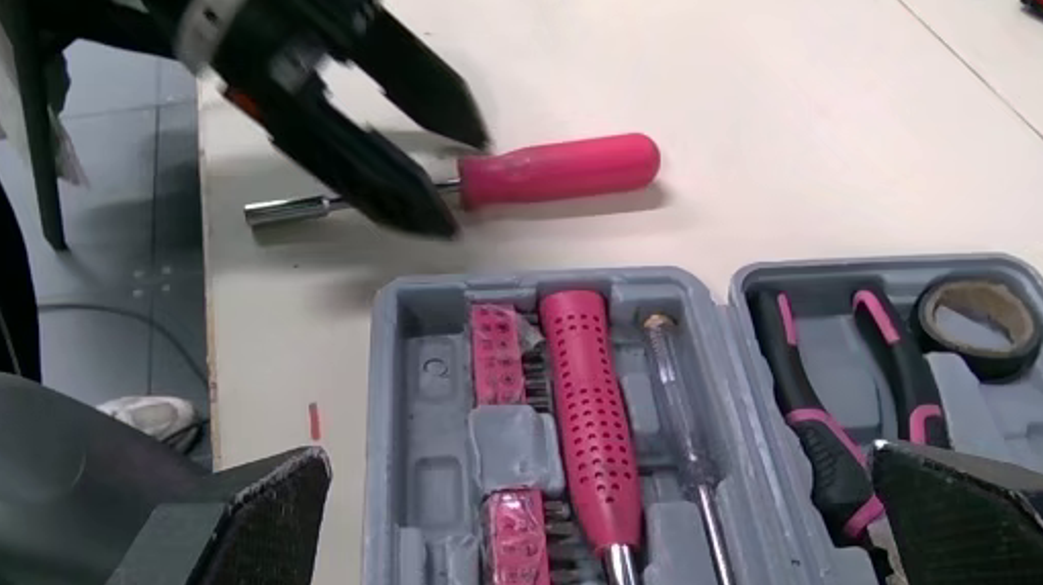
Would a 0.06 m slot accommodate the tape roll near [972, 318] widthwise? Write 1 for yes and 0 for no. 1
